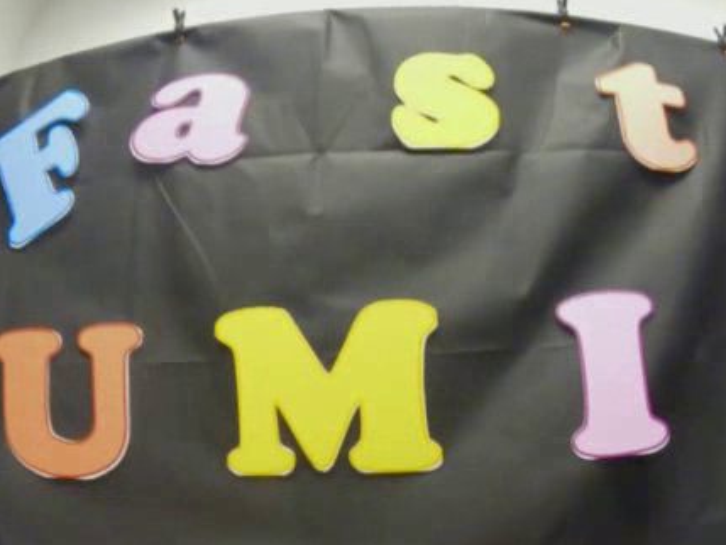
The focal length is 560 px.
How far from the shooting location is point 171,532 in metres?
0.79

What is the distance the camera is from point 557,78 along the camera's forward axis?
1.05 meters

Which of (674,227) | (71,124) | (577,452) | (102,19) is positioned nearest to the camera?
(577,452)

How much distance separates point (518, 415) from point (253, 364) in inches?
17.54

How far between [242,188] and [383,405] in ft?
1.67

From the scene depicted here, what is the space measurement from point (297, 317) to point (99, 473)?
47.5cm

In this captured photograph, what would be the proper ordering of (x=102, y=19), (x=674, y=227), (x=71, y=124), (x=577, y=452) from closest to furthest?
1. (x=577, y=452)
2. (x=674, y=227)
3. (x=71, y=124)
4. (x=102, y=19)

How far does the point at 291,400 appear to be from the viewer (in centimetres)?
85.8

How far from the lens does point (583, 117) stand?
100.7 cm

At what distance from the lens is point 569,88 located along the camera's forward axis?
1037 mm

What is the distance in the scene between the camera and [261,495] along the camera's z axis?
807 mm

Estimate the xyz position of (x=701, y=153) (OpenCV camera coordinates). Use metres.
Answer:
(0.683, -0.324, 0.960)

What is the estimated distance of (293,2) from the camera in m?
1.20

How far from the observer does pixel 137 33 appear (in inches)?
45.04

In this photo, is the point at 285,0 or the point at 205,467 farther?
the point at 285,0

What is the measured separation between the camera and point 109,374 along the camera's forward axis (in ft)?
2.88

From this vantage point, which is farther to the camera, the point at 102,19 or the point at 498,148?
the point at 102,19

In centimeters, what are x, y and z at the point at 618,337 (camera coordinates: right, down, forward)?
(43.0, 11.0, 84.7)

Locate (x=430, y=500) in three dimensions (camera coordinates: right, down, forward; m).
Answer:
(0.105, 0.405, 0.789)

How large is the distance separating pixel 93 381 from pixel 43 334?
0.15 meters

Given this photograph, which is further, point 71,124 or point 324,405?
point 71,124

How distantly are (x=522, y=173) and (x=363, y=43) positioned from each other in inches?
18.98

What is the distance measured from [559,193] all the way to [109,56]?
1045 millimetres
